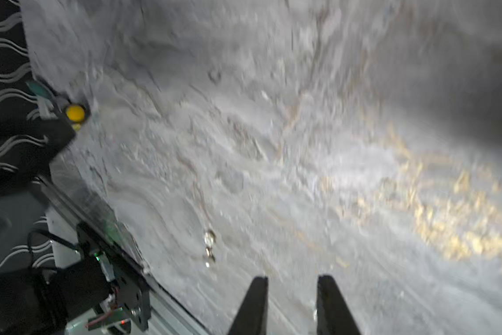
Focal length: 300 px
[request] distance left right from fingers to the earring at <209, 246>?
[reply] 8.0 centimetres to the left.
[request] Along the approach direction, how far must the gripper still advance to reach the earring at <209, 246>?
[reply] 13.5 centimetres.
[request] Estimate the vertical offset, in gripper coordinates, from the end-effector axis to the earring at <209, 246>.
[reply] 12.7 centimetres down.
